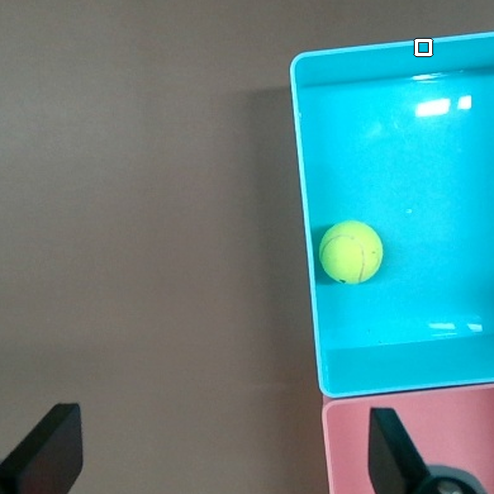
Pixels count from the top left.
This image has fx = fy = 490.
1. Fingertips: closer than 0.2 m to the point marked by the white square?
No
